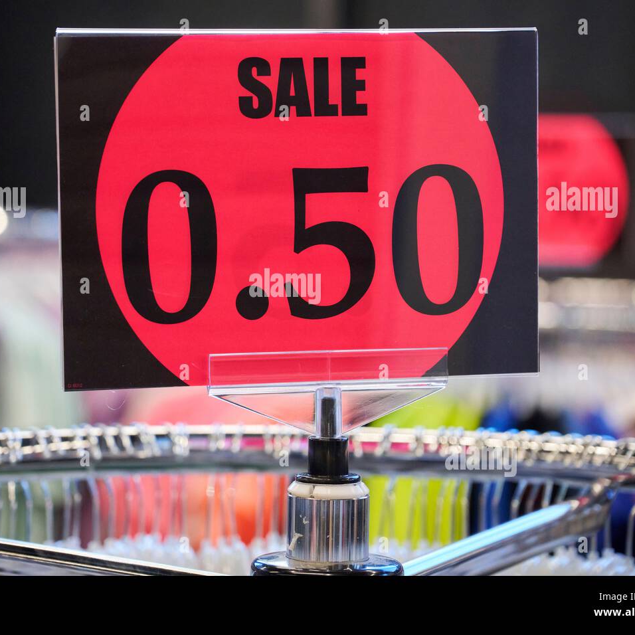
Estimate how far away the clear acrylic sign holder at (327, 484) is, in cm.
168.0
